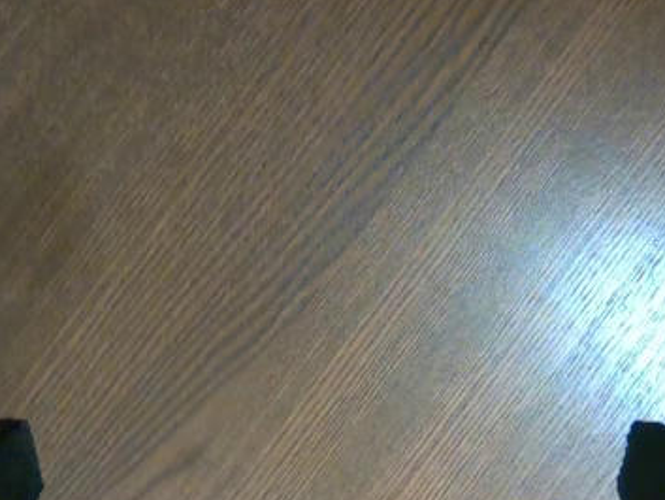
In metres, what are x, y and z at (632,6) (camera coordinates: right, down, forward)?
(0.122, -0.099, 0.246)

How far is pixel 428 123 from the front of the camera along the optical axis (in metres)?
0.241

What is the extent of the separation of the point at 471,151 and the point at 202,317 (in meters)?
0.125

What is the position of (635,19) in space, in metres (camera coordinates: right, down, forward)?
(0.124, -0.094, 0.246)

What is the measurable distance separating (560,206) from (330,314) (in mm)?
103

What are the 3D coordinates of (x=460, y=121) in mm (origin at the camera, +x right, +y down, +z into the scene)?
(51, -51, 242)

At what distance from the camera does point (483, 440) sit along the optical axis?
0.255 meters

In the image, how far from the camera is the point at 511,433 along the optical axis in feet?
0.839

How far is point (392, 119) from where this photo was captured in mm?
239

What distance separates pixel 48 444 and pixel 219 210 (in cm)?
11.3

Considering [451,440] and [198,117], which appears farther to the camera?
[451,440]

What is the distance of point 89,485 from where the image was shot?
240 millimetres

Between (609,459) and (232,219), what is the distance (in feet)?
0.611

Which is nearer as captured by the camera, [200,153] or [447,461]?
[200,153]

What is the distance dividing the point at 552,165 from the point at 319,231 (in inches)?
3.88

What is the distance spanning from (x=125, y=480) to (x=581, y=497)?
0.616 ft

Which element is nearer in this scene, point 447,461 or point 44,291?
point 44,291

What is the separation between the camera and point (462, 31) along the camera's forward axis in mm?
239

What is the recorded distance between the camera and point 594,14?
244 millimetres

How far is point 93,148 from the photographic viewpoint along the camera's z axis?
0.751 feet

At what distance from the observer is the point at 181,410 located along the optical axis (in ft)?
0.791
